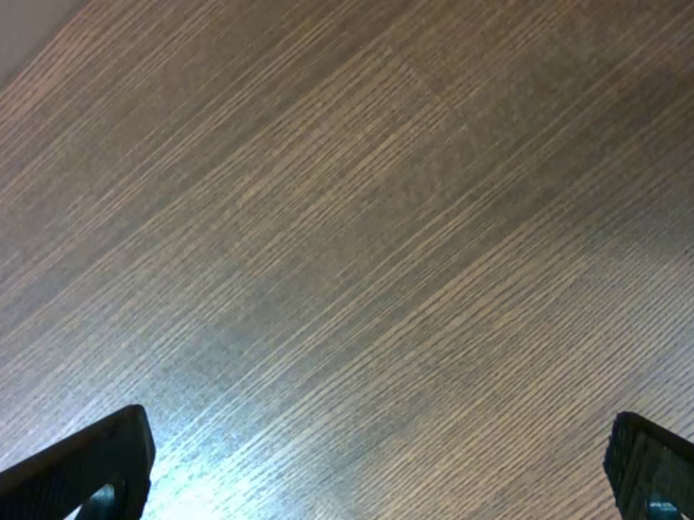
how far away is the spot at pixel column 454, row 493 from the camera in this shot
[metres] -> 0.218
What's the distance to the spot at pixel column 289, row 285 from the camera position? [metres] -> 0.241
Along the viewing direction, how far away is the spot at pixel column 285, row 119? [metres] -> 0.246
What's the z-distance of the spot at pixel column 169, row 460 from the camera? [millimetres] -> 250
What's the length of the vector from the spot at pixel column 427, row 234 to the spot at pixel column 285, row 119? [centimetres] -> 9.5
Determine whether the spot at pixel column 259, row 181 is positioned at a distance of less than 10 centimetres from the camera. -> No
